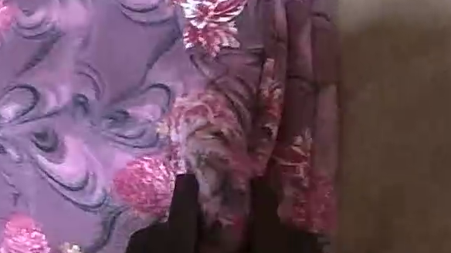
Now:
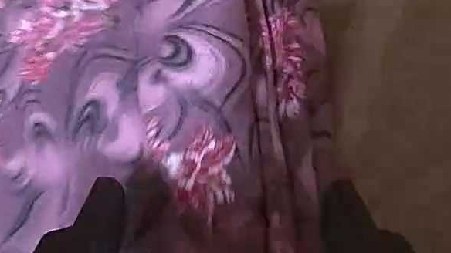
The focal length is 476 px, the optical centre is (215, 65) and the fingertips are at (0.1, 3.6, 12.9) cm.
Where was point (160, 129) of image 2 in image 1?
out of view
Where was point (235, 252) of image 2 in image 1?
[232, 75]
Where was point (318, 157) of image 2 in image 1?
[316, 32]
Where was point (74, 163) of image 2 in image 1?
[99, 12]
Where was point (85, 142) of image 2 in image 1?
out of view
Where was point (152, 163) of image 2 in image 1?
[171, 5]
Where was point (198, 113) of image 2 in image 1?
out of view
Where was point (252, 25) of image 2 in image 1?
out of view
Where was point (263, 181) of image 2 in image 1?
[265, 37]
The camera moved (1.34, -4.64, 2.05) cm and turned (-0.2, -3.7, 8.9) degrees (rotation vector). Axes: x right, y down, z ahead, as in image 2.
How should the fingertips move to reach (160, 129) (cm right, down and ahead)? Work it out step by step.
Match in image 1: out of view, so can't triangulate
Depth by eye: about 14.1 cm
Right of the camera = (x - centre x) * depth / focal length = (160 - 215) * 14.1 / 476 = -1.6 cm
Down from the camera = (y - centre y) * depth / focal length = (129 - 65) * 14.1 / 476 = 1.9 cm
From the fingertips = (right, down, depth) - fingertips = (-1.6, 1.9, 14.1) - (0.1, 3.6, 12.9) = (-1.7, -1.7, 1.2) cm
Between the fingers? no
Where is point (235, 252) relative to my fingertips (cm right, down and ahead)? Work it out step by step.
Match in image 1: (232, 75)
Lens distortion: significant, but it mostly cancels in the depth
Corrected for the turn = (232, 75) rotated by (0.2, 3.7, -8.9) degrees = (264, 68)
Disparity in y = 68 - 252 = -184 px
Pixels from centre = 68 - 65 = 3 px
Depth = (focal length * move down - pixels from centre * move ahead) / disparity = (476 * (-4.64) - 3 * 2.05) / (-184) = (-2208.64 - 6.15) / (-184) = -2214.79 / (-184) = 12.0 cm
Right of the camera: about 0.5 cm
Down from the camera: about 5.1 cm
From the fingertips = (right, down, depth) - fingertips = (0.5, 5.1, 12.0) - (0.1, 3.6, 12.9) = (0.4, 1.5, -0.9) cm
Between the fingers? maybe
